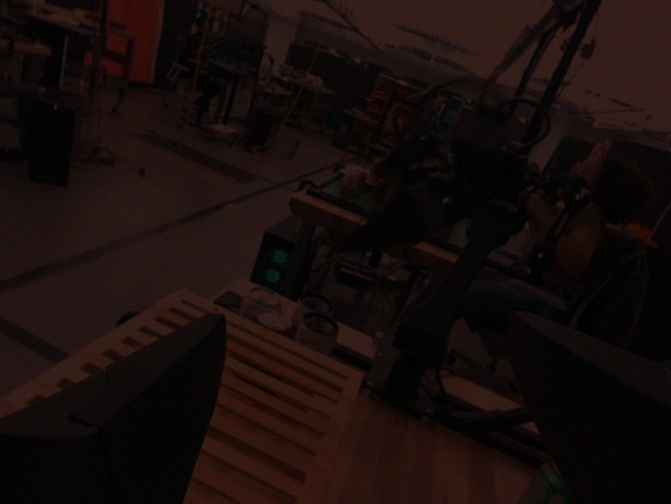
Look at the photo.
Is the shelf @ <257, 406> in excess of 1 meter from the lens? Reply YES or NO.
NO
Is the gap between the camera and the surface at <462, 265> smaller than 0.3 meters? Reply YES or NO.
NO
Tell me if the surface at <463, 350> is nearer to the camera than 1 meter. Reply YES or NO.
NO
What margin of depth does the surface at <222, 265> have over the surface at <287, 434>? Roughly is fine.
2.6 meters
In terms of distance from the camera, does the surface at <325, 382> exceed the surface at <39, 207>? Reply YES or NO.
NO
